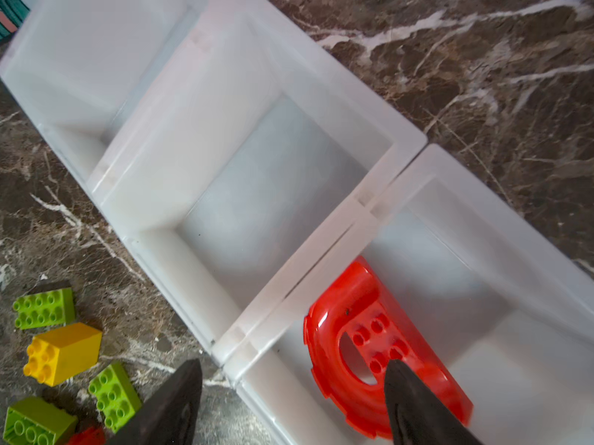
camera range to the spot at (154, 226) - 18.9 cm
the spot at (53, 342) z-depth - 20.4 cm
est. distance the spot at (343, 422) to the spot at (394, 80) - 24.3 cm
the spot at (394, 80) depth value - 19.0 cm
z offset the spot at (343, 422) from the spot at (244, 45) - 4.0 cm
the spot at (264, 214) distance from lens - 20.1 cm
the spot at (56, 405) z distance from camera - 24.5 cm
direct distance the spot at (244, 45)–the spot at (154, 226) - 13.4 cm
